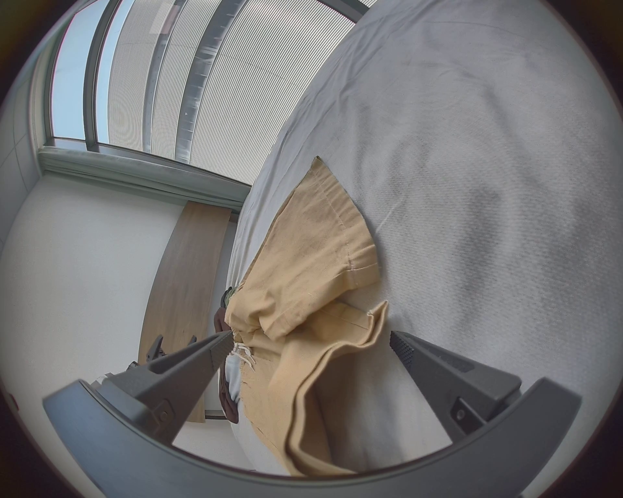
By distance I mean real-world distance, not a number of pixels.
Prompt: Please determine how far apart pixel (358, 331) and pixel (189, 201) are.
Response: around 61.4 in

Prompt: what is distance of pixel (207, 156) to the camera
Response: around 39.5 in

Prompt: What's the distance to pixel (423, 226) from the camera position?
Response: around 3.7 in

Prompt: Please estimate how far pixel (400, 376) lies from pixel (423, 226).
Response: around 3.7 in

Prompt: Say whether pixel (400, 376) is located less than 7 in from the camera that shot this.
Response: yep

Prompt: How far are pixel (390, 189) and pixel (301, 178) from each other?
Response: around 7.9 in

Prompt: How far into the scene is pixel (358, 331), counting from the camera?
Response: around 4.5 in

